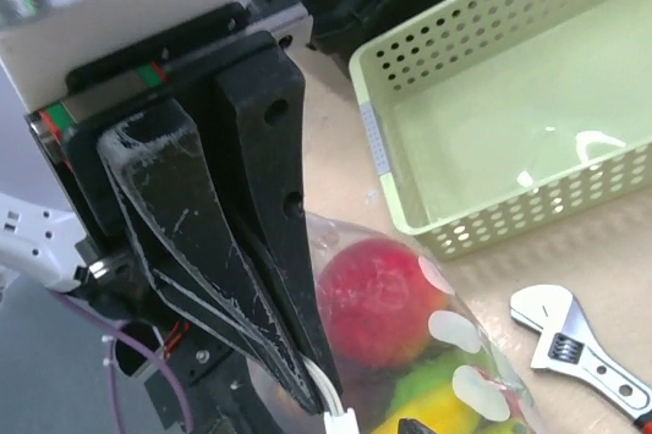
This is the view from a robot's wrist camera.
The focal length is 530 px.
Query: The pale green basket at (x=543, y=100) sits on which side of the fingers, left or right?
[1] left [2] right
Result: [2]
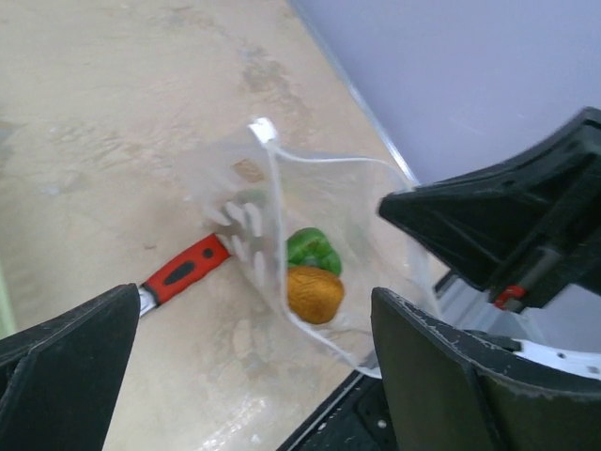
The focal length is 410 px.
Query: The brown fruit sits on which side of the fingers, left or right?
[1] right [2] left
Result: [1]
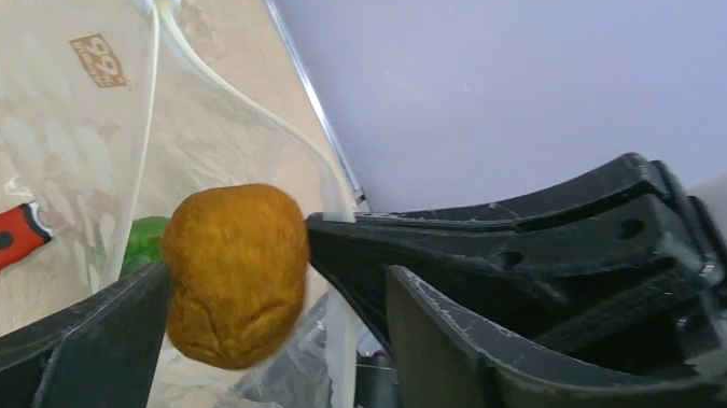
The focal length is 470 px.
Query: The brown fruit sits on which side of the fingers, left or right?
[1] left [2] right
Result: [1]
